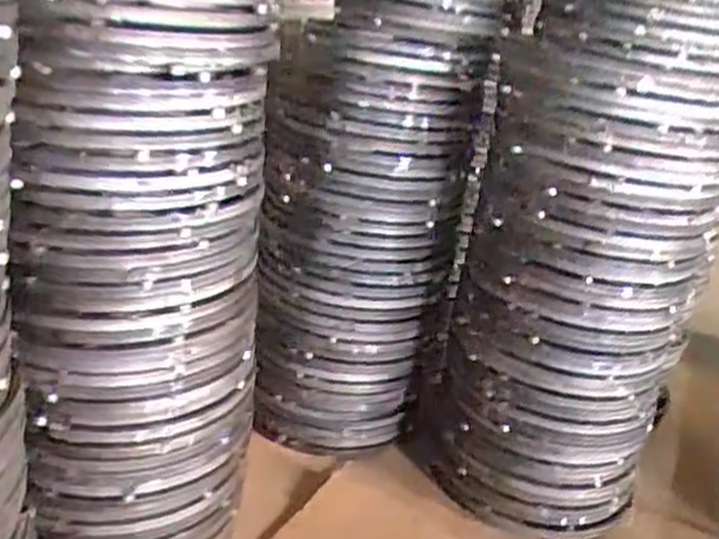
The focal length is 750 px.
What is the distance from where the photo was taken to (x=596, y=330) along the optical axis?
123.8cm

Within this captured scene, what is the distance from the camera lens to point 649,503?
5.059 feet

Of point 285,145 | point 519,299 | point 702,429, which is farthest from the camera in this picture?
point 702,429

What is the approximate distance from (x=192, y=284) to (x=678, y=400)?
5.218ft

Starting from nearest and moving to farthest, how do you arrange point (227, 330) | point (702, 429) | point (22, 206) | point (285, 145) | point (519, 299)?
point (22, 206) → point (227, 330) → point (519, 299) → point (285, 145) → point (702, 429)

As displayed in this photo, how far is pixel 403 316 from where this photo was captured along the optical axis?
1.481 m

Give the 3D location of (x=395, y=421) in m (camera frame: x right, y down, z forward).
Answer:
(0.075, 0.311, 1.556)

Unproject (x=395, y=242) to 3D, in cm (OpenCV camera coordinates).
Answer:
(7.0, -5.2, 143.7)

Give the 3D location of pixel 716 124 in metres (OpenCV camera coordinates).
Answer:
(0.531, -0.215, 1.087)

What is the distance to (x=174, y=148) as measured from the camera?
3.095ft

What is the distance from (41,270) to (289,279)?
1.952 ft

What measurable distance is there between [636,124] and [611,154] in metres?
0.058

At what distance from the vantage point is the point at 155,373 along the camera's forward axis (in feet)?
3.361

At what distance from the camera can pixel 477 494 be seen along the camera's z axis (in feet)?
4.668

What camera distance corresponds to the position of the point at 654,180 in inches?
44.47

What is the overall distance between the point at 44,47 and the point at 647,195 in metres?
0.876

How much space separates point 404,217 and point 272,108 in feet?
1.105

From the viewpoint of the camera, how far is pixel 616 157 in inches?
43.87

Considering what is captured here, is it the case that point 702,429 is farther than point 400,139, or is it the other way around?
point 702,429

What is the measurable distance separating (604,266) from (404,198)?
1.334 feet

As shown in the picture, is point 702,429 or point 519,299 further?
point 702,429

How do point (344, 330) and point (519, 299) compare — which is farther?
point (344, 330)

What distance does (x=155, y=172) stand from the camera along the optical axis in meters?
0.937
